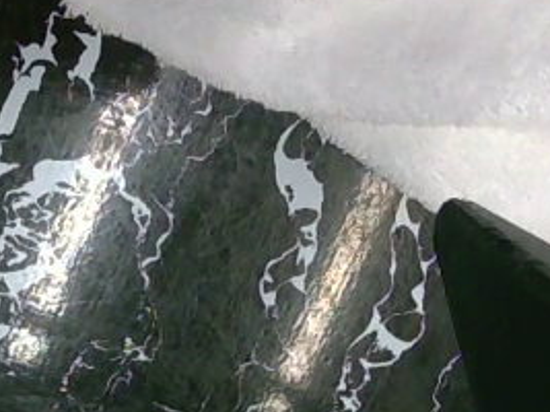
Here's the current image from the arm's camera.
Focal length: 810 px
How far into the scene is pixel [478, 151], counting from the camera? A rough figure will do. Answer in a sentence.
Answer: The distance from the camera to pixel [478, 151] comes out to 26 cm.
Give me the direct distance from pixel [161, 400] to pixel [516, 167]. A rough figure will do. Tell me briefly.
Answer: The estimated distance from pixel [516, 167] to pixel [161, 400] is 15 cm.
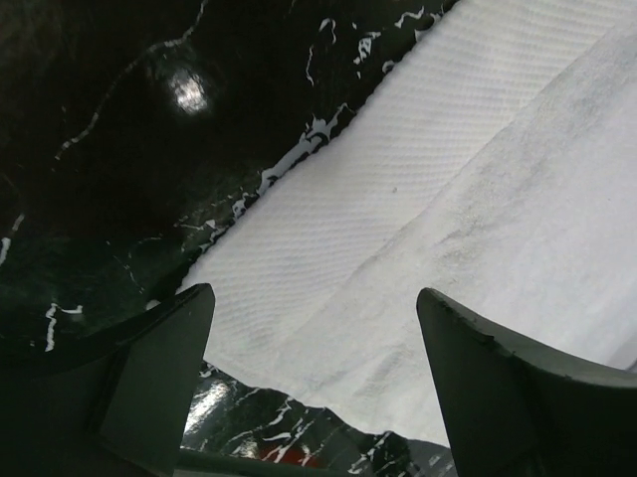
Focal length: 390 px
How far into the scene is pixel [530, 172], counting from the camera? A rough figure will do. Answer in a sentence.
Answer: The distance from the camera to pixel [530, 172] comes out to 24 cm.
Give me the direct distance from pixel [313, 167] to pixel [530, 172]. A rough figure will do. Tell me briefly.
Answer: The estimated distance from pixel [530, 172] to pixel [313, 167] is 15 cm.
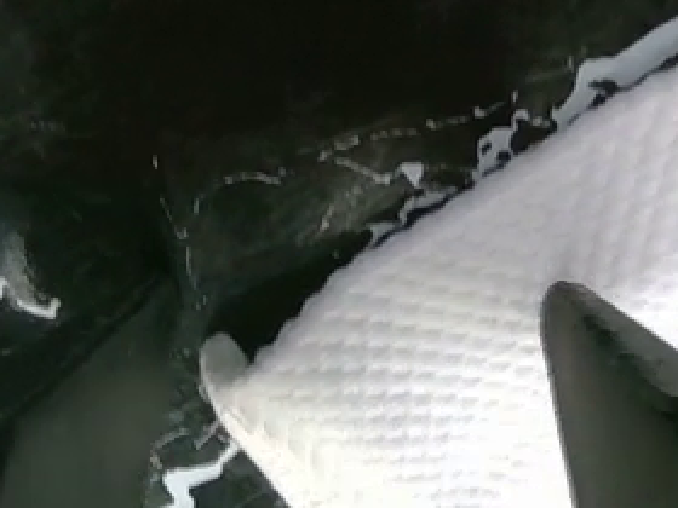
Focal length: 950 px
How far into the scene is pixel [676, 291], counting from the camera? A rough figure will do. Answer in a sentence.
Answer: The distance from the camera to pixel [676, 291] comes out to 15 cm.
Give me the direct distance from pixel [291, 127] to pixel [676, 291]. A rough figure will do. Tell me briefly.
Answer: The estimated distance from pixel [676, 291] to pixel [291, 127] is 7 cm.
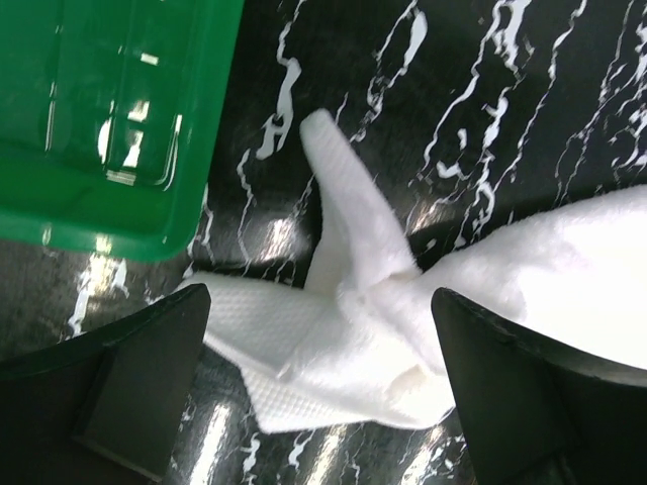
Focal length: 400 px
How far into the scene is pixel [139, 79], counting from the camera? A rough figure will do. Answer in a sentence.
Answer: The distance from the camera to pixel [139, 79] comes out to 19 cm.
Give me the direct distance from pixel [463, 202] to pixel [139, 79]. A rough figure will do. Tell me briefly.
Answer: The estimated distance from pixel [139, 79] to pixel [463, 202] is 20 cm.
